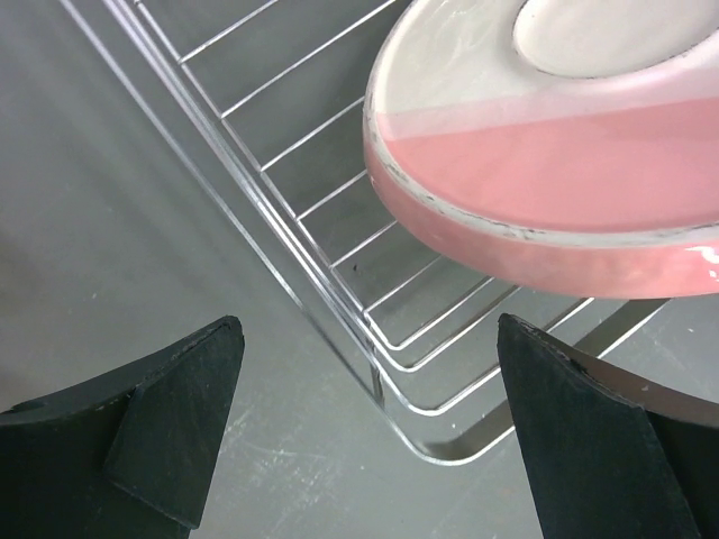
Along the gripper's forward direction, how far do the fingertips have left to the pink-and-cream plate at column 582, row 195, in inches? 0.5 inches
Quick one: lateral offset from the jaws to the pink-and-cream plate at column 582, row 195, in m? 0.059 meters to the right
